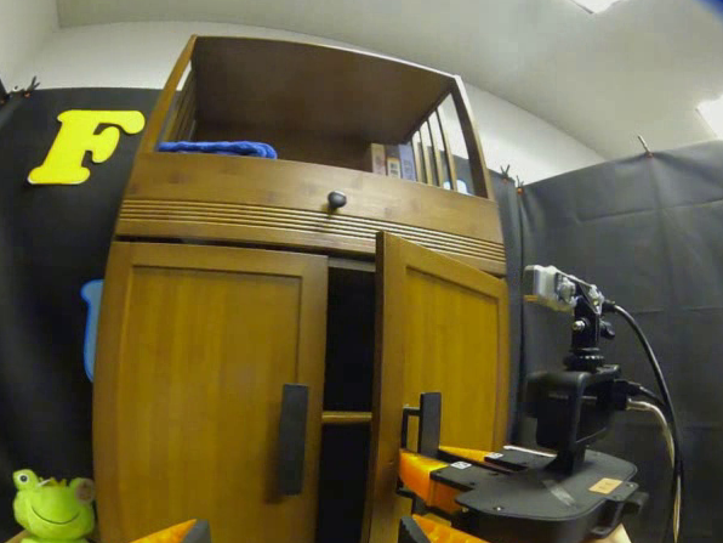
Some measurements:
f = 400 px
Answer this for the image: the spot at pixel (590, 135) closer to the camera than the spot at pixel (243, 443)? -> No
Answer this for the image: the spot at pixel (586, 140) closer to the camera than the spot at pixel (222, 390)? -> No
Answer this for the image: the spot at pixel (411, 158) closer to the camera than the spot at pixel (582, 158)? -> Yes
